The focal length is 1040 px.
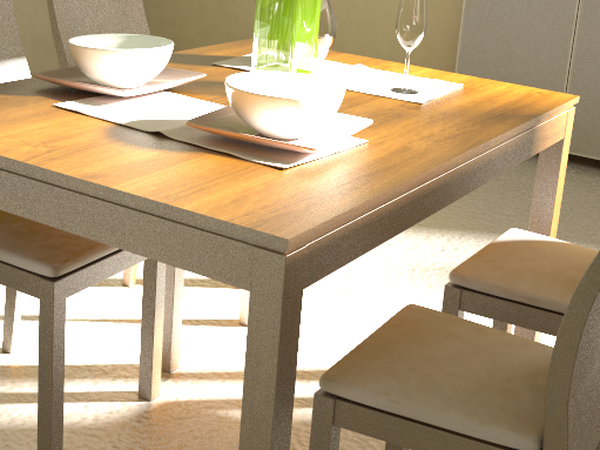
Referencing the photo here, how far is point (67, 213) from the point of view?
1746 millimetres

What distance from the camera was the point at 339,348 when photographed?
298cm

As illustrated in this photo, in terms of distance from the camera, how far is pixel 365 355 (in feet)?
6.18

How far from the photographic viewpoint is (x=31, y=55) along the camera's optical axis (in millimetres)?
5929

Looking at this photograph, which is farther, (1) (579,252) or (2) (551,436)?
(1) (579,252)

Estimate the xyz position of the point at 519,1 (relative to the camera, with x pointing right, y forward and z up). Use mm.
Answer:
(1063, 4962, 1078)

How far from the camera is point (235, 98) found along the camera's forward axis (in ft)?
6.33

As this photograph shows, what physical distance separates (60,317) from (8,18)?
2.57 ft

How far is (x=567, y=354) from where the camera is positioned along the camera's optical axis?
1599mm

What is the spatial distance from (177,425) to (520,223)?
80.3 inches

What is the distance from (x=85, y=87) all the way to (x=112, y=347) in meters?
0.92

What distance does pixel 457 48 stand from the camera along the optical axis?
5555 millimetres

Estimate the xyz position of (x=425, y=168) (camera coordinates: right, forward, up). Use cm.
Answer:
(23, 192, 10)

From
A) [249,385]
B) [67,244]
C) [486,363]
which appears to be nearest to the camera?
[249,385]

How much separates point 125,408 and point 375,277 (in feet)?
3.81

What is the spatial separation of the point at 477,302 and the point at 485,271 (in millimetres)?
71

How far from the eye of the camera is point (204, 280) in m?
3.36

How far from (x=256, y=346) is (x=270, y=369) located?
1.6 inches

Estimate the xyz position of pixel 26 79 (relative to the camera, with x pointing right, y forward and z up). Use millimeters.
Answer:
(-622, 2352, 331)

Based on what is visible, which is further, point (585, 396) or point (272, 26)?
point (272, 26)

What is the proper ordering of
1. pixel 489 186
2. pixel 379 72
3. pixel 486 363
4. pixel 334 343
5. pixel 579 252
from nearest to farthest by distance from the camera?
1. pixel 486 363
2. pixel 579 252
3. pixel 379 72
4. pixel 334 343
5. pixel 489 186

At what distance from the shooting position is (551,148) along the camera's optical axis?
2.67 metres

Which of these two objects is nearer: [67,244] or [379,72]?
[67,244]
